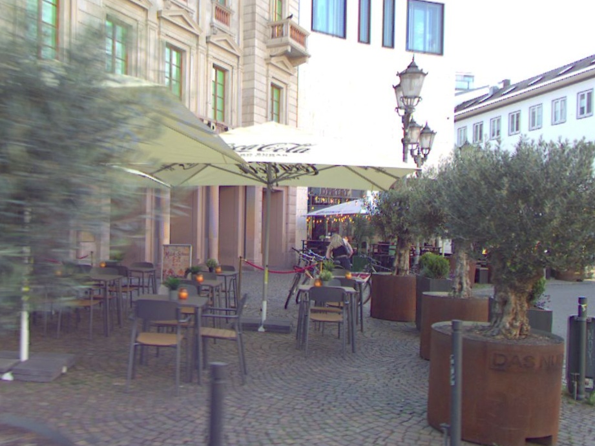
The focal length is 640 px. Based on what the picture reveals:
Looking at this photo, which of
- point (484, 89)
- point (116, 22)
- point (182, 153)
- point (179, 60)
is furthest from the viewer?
point (484, 89)

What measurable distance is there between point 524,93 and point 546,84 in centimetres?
256

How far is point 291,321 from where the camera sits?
9.75 metres

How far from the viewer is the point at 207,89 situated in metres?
2.05

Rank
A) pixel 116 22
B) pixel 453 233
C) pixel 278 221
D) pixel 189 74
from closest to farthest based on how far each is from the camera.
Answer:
1. pixel 116 22
2. pixel 189 74
3. pixel 453 233
4. pixel 278 221

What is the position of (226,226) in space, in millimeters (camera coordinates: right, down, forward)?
(-2662, 109, 23964)

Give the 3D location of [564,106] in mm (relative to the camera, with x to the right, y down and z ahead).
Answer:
(16534, -7070, 44738)

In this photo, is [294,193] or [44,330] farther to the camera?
[294,193]

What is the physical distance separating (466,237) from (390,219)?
648 cm

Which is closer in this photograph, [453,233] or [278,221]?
[453,233]

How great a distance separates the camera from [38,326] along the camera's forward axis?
28.3ft

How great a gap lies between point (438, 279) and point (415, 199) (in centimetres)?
191

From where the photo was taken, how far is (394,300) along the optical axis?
11.5 metres

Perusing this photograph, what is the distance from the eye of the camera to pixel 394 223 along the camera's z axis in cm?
1154

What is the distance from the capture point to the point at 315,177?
11598mm

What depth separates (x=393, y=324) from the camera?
10.7 metres

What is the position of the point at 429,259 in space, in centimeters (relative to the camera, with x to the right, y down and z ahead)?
(190, 52, 994)

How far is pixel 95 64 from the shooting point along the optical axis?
2040 millimetres

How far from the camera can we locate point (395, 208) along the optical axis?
11.6 meters

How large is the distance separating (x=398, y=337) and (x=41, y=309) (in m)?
5.57

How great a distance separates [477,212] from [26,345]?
525 cm

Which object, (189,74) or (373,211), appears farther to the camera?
(373,211)

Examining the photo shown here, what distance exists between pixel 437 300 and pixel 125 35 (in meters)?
6.67
